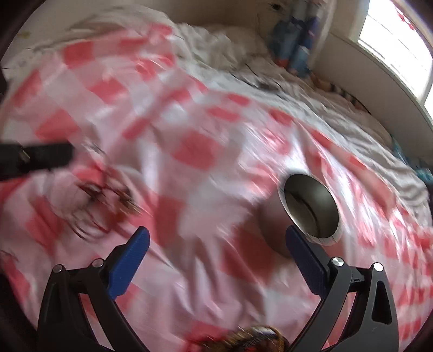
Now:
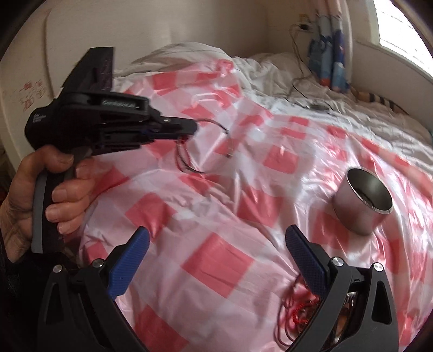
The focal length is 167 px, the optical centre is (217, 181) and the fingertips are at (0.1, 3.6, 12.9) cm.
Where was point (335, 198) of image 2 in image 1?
[264, 208]
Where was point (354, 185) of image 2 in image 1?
[293, 192]
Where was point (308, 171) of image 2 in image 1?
[231, 167]
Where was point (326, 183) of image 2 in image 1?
[254, 185]
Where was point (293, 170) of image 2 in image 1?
[209, 165]
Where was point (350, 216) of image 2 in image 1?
[278, 237]
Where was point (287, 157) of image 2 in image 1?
[206, 146]
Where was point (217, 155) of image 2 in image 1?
[121, 140]
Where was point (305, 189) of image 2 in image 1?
[221, 193]
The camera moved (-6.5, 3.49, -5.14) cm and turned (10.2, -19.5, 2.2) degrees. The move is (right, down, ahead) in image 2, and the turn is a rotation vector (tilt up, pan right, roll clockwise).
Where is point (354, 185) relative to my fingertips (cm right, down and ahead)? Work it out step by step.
In image 1: (293, 192)
Lens distortion: large, but it mostly cancels out here
Corrected for the turn = (293, 192) rotated by (-10.2, 19.5, -2.2) degrees = (384, 225)
Parallax in y = 225 − 185 = 40 px
Pixels from centre = 225 − 181 = 44 px
Depth = (focal length × move down − pixels from centre × move ahead) ÷ parallax = (167 × 3.49 − 44 × (-5.14)) ÷ 40 = (582.83 − (-226.16)) ÷ 40 = 808.99 ÷ 40 = 20.2 cm
Right of the camera ≈ 22.3 cm
Down from the camera ≈ 0.7 cm
Offset = (right, down, depth) − fingertips = (22.3, 0.7, 20.2) − (0.1, 3.6, 12.9) = (22.2, -2.9, 7.3) cm
Would the fingertips close on that exact spot? no
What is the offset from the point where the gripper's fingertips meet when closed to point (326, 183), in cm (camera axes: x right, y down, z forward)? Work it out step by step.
In image 1: (254, 185)
Lens distortion: large, but it mostly cancels out here
Corrected for the turn = (254, 185) rotated by (-10.2, 19.5, -2.2) degrees = (324, 216)
Parallax in y = 216 − 183 = 33 px
Pixels from centre = 216 − 181 = 35 px
Depth = (focal length × move down − pixels from centre × move ahead) ÷ parallax = (167 × 3.49 − 35 × (-5.14)) ÷ 33 = (582.83 − (-179.9)) ÷ 33 = 762.73 ÷ 33 = 23.1 cm
Right of the camera ≈ 17.8 cm
Down from the camera ≈ 0.3 cm
Offset = (right, down, depth) − fingertips = (17.8, 0.3, 23.1) − (0.1, 3.6, 12.9) = (17.7, -3.3, 10.2) cm
Would the fingertips close on that exact spot? no
